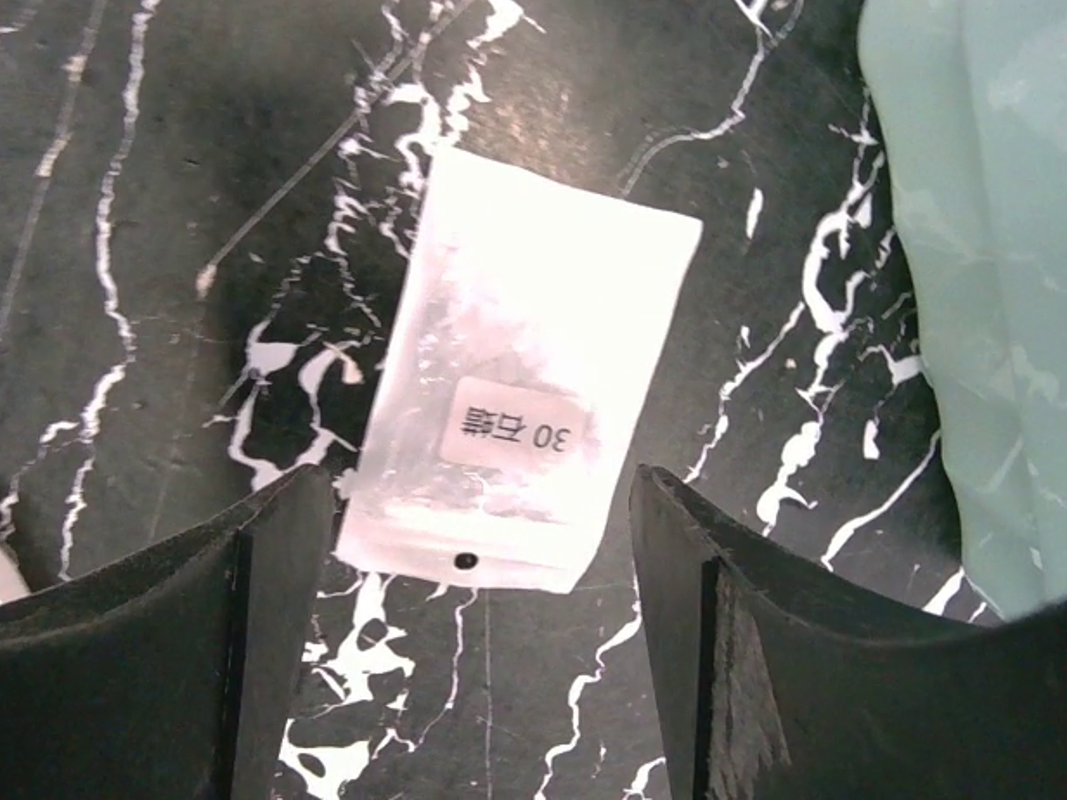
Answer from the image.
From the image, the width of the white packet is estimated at 0.06 m.
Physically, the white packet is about 0.10 m in length.
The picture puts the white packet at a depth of 0.16 m.
